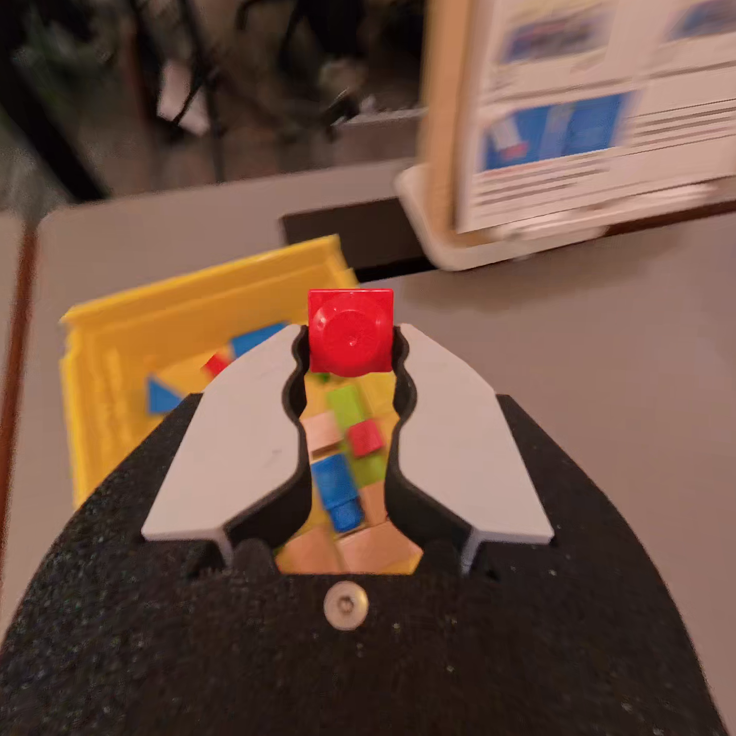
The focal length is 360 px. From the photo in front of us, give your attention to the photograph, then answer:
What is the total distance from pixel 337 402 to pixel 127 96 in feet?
6.673

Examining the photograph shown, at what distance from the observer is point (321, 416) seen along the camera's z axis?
30.9 cm

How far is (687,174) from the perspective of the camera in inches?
13.24

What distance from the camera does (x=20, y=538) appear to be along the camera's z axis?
0.280 meters

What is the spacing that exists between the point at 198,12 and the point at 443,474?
8.832 ft

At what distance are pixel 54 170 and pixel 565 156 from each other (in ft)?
1.924

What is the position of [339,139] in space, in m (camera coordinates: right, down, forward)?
(-0.128, -0.994, 1.535)

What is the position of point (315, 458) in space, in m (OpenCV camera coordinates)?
(-0.046, 0.077, 0.309)

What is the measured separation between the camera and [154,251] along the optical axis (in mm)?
392

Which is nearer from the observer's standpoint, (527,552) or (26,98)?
(527,552)

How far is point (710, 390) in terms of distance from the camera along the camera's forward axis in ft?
1.285

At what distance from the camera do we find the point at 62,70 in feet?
5.075

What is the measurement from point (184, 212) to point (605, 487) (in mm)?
532

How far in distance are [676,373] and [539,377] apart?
0.148 m

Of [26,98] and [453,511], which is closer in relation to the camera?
[453,511]

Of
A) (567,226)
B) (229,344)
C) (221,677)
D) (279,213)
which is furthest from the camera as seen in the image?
(279,213)

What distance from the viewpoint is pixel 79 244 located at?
385mm

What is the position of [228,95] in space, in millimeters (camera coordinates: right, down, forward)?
(-645, -1251, 1582)

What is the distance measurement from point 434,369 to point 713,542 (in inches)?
15.59

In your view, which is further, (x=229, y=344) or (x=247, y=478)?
(x=229, y=344)

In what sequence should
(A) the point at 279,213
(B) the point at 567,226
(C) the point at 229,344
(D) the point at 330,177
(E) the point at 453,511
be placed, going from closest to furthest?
(E) the point at 453,511 < (B) the point at 567,226 < (C) the point at 229,344 < (A) the point at 279,213 < (D) the point at 330,177

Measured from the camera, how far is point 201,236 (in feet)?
1.326

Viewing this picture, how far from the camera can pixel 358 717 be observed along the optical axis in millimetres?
41
